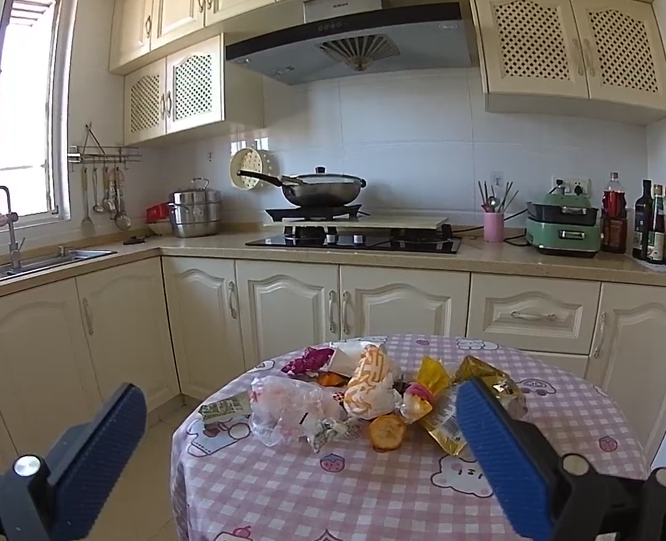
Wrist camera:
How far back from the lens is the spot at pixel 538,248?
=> About 1.103 metres from the camera.
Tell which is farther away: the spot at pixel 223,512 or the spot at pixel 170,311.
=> I'd go with the spot at pixel 170,311.
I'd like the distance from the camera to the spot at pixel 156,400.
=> The depth is 1.480 metres.
